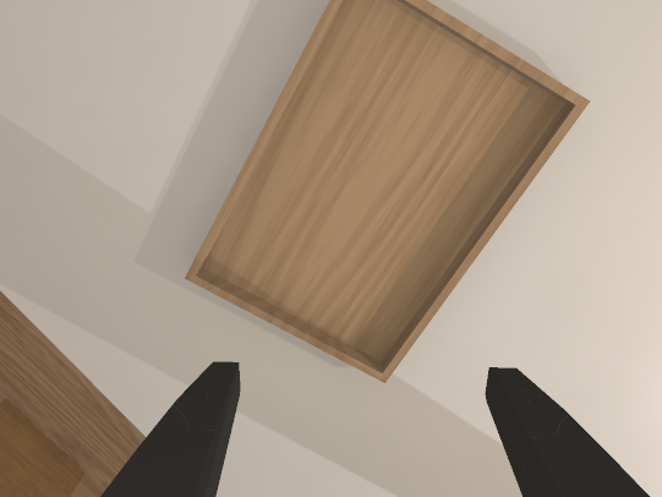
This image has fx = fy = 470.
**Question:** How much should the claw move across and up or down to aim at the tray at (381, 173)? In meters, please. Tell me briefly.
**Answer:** Jog 0.019 m right and 0.021 m up.

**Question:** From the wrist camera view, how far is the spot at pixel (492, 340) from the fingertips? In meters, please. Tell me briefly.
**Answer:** That's about 0.192 m.

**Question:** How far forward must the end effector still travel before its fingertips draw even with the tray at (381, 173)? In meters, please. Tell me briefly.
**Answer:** Still 0.147 m.

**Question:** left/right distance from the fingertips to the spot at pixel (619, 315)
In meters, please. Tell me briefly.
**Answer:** I'd say 0.168 m right.

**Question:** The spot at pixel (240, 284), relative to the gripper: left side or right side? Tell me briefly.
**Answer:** I'd say left.

